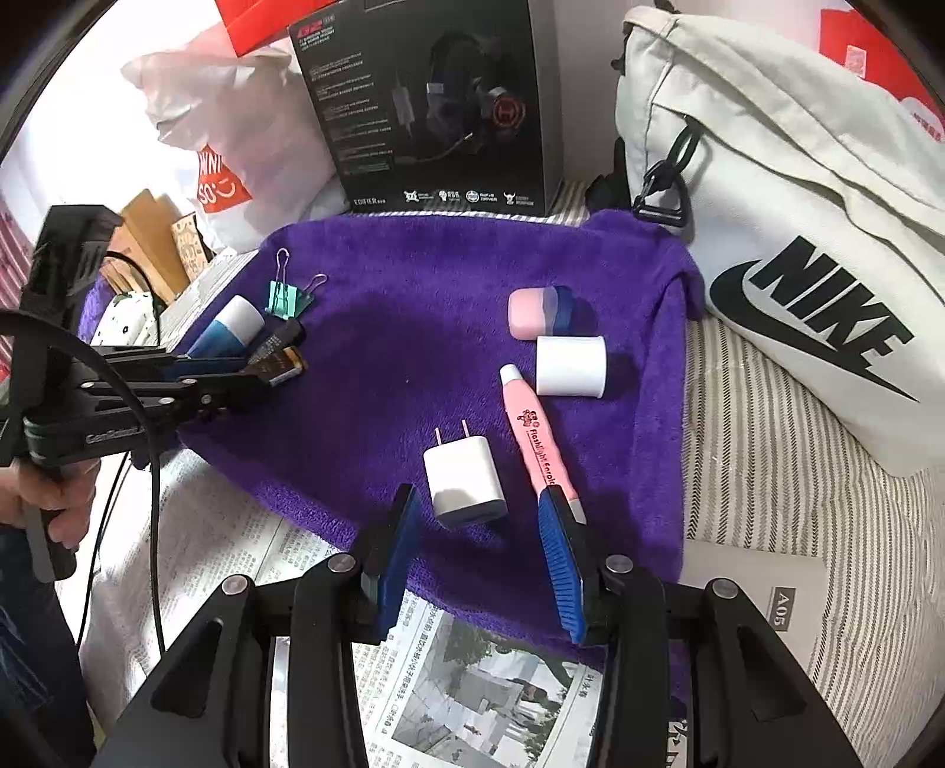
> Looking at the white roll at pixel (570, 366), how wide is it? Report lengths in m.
approximately 0.031 metres
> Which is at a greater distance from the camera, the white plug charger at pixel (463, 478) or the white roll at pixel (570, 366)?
the white roll
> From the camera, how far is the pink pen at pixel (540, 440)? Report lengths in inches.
approximately 6.0 inches
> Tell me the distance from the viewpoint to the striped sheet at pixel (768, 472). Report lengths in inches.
approximately 5.5 inches
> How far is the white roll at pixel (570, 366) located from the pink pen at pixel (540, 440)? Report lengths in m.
approximately 0.035 metres
